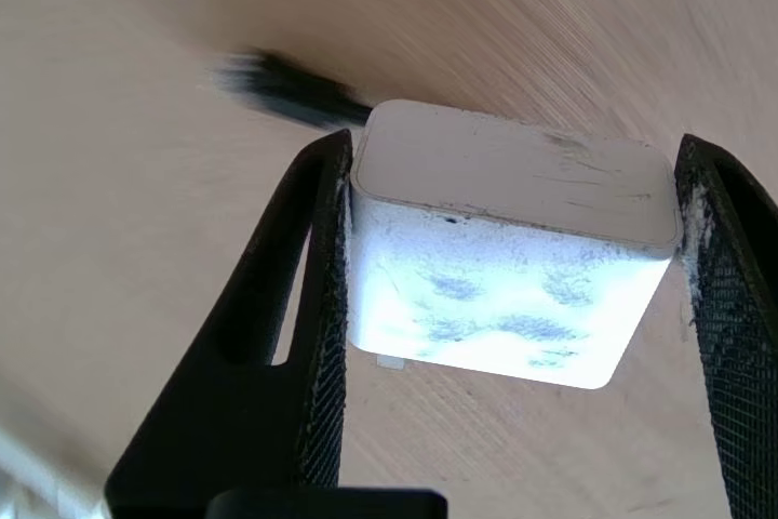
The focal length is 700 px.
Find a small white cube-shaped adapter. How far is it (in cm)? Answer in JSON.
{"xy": [509, 253], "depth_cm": 11.6}
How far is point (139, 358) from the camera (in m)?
0.278
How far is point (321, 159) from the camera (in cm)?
11.6
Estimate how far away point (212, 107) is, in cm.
19.1
